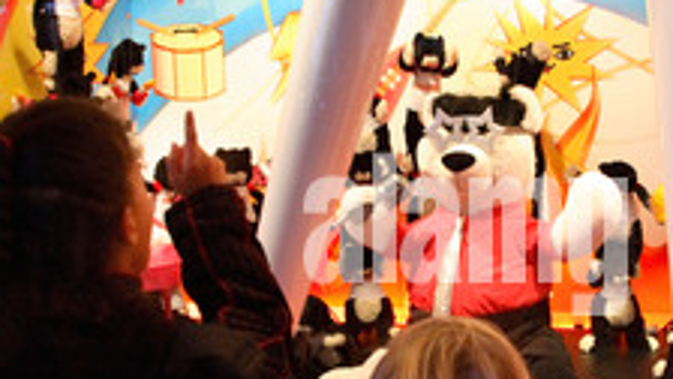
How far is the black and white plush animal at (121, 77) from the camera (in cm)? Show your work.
Edges: (141, 43), (114, 112)
Physical size ≈ 17.8 cm
Size in pixels = √((141 − 114)² + (112 − 43)²) = 74 px
Focal length ≈ 980 px
Distance = focal length × physical size ÷ size in pixels = 980 × 17.8 ÷ 74 = 235.7 cm
